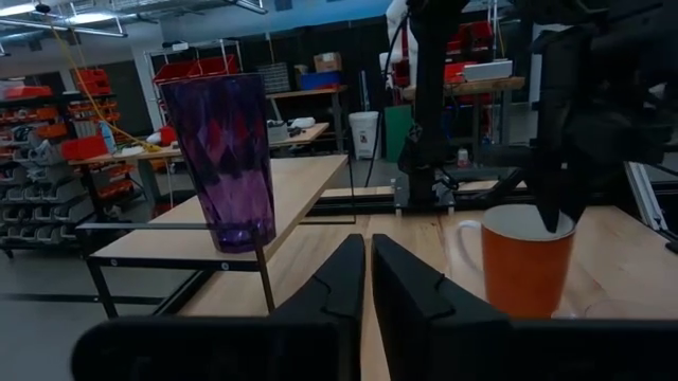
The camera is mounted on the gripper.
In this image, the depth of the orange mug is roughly 33.9 cm.
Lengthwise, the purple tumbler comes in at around 15.6 cm.
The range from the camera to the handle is 64.9 cm.
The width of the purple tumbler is 7.0 cm.
